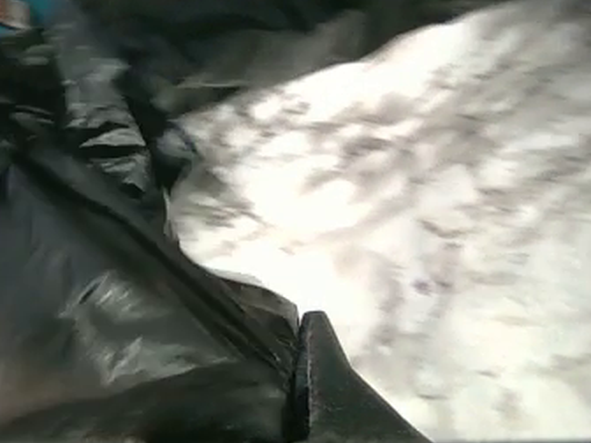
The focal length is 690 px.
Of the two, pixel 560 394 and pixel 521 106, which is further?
pixel 521 106

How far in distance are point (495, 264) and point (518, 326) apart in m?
0.035

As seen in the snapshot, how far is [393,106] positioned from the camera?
0.430 meters

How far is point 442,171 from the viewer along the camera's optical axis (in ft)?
1.289

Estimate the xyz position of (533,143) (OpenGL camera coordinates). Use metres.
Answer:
(0.123, 0.040, -0.351)

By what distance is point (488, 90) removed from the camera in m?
0.378

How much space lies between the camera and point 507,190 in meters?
0.359

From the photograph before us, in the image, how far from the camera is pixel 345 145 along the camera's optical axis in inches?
18.00

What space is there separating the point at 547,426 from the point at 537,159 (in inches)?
5.23

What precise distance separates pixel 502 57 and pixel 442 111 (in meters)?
0.046

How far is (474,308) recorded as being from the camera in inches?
14.31

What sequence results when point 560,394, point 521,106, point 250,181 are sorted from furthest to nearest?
point 250,181
point 521,106
point 560,394

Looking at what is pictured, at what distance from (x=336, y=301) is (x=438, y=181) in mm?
105

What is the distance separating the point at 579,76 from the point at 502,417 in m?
0.175

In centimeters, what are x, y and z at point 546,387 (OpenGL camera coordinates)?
(12.1, -8.1, -32.6)

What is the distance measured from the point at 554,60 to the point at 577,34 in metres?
0.017

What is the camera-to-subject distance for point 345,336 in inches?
16.99

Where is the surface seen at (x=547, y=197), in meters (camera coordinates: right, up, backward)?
(0.127, 0.012, -0.340)

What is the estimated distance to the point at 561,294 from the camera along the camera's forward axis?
1.072 ft

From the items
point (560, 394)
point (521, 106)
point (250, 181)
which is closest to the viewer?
point (560, 394)

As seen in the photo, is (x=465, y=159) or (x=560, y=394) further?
(x=465, y=159)

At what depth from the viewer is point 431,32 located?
0.414 meters
